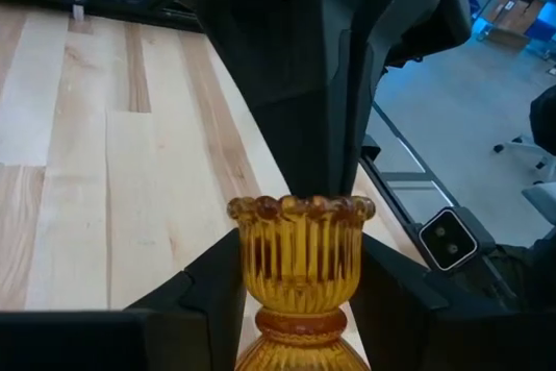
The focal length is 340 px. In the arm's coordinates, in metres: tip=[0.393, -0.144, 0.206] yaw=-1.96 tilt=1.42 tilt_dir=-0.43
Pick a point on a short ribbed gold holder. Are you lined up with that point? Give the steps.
Short ribbed gold holder: pixel (301, 233)
Where the gripper would land if lowered straight down: (296, 246)
Error right in the picture ~ -0.006 m
Error up in the picture ~ -0.021 m (measured parallel to the ground, though from here the point appears above the landing spot)
Picture right, in the arm's axes = (cos(yaw), sin(yaw)) = (cos(-1.96), sin(-1.96)) = (-0.379, -0.925)
Picture up, in the arm's axes = (-sin(yaw), cos(yaw)) = (0.925, -0.379)
Move = error right * picture right + error up * picture up = -0.006 * (-0.379, -0.925) + (-0.021) * (0.925, -0.379) = (-0.017, 0.014) m
New position = tip + move = (0.393, -0.144) + (-0.017, 0.014) = (0.376, -0.130) m
Length of the move = sqrt((-0.017)**2 + 0.014**2) = 0.022 m
Lined up (within 0.02 m)? 0.022 >= 0.02, so no
